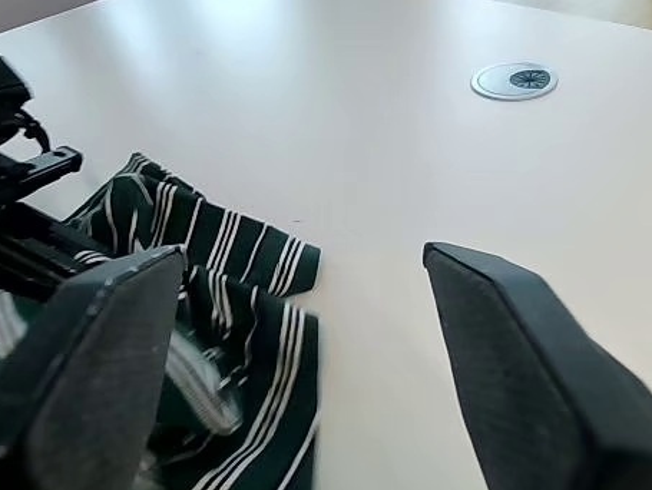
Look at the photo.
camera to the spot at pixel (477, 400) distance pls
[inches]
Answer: The depth is 3.2 inches.
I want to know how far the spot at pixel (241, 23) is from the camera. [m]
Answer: 0.559 meters from the camera.
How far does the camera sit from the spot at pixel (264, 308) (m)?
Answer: Depth: 0.208 meters.
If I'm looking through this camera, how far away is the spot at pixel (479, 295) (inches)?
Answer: 3.1 inches from the camera.
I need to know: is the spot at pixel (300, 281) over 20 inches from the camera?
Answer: no
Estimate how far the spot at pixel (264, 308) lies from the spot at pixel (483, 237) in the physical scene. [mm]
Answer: Roughly 121 millimeters in a straight line.
